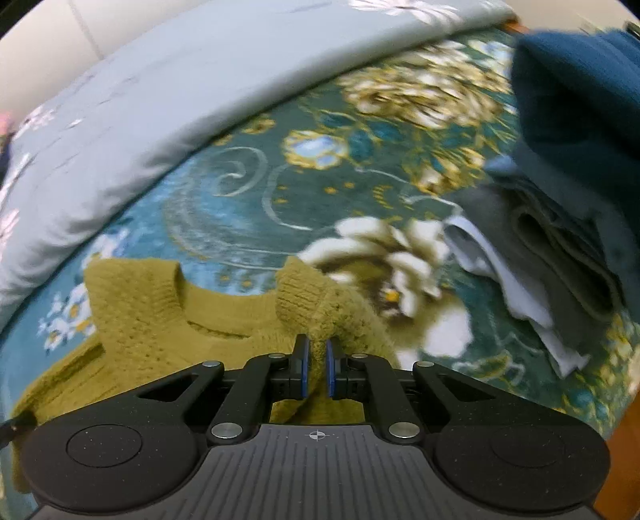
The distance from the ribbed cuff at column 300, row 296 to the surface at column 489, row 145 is 325 millimetres.
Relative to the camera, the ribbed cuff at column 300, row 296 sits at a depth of 150 millimetres.
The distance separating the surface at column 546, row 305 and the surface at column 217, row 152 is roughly 417 millimetres.
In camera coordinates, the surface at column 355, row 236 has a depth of 283 millimetres.
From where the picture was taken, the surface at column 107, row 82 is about 559 millimetres away.
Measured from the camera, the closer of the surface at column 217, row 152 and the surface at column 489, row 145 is the surface at column 489, row 145.
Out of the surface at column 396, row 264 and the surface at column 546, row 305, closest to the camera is the surface at column 546, row 305.
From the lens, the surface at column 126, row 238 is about 341 millimetres away.
